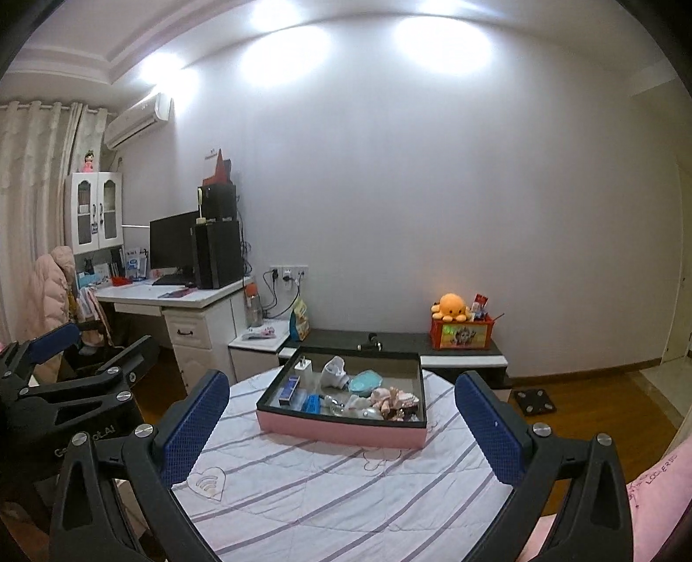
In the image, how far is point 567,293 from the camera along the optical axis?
4.351ft

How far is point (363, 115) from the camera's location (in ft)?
4.452

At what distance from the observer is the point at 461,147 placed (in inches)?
51.21

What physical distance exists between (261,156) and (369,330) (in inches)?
49.99

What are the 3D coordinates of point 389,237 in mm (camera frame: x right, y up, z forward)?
(242, 241, 1480)

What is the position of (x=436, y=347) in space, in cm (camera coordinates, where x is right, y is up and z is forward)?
(48.6, -34.9, 135.4)

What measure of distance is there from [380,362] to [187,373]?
1250 millimetres

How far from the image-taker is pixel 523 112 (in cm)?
116.0

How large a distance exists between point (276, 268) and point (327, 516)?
4.892 feet

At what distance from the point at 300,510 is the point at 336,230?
4.589 ft

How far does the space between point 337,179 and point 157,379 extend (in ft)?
6.420

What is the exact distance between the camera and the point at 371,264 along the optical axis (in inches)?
60.16

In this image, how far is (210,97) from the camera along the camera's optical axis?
1.477m

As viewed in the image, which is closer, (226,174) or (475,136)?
(475,136)

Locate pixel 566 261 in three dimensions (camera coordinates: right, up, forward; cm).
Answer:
(140.4, 14.9, 129.2)

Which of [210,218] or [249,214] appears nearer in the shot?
[210,218]

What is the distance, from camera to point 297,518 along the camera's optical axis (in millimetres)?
236

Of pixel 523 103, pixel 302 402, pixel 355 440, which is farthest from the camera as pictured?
pixel 523 103

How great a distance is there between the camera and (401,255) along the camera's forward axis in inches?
58.61

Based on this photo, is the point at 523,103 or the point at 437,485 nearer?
the point at 437,485

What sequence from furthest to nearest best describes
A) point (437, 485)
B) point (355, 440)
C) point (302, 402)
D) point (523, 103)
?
point (523, 103) > point (302, 402) > point (355, 440) > point (437, 485)

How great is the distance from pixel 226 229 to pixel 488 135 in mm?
1614

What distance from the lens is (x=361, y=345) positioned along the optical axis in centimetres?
135.9
